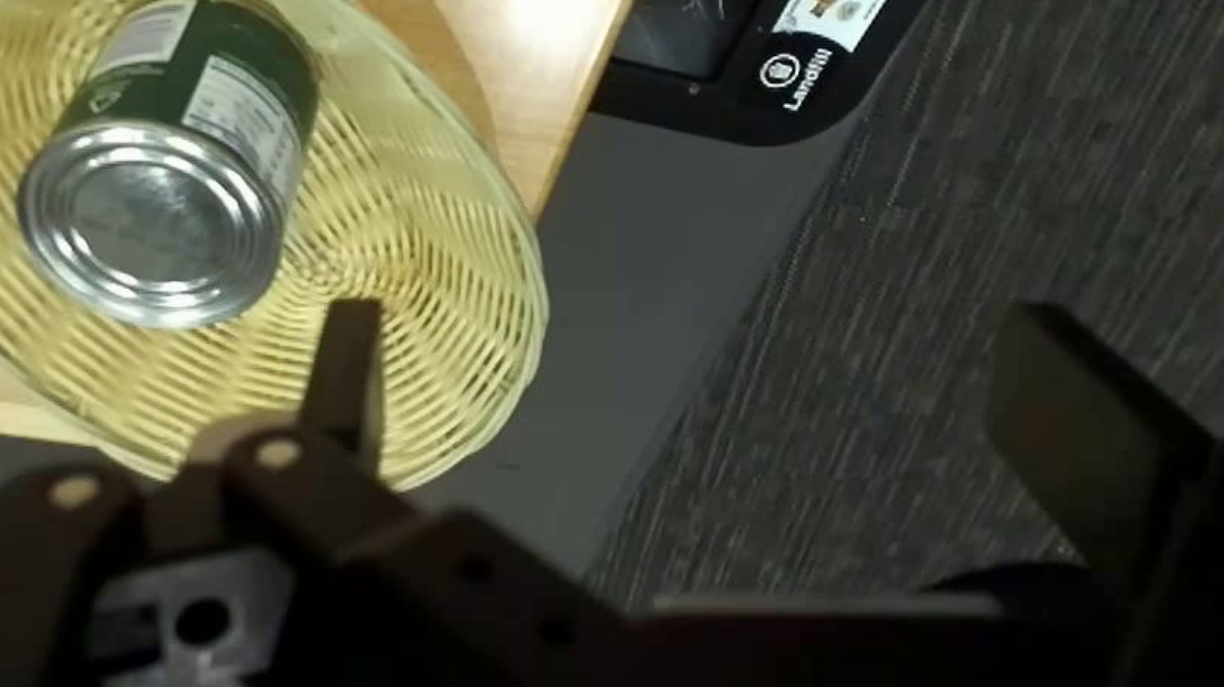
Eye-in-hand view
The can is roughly 61 millimeters across.
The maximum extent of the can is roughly 98 millimeters.
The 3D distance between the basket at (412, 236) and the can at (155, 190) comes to 137 millimeters.
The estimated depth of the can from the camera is 274 millimeters.
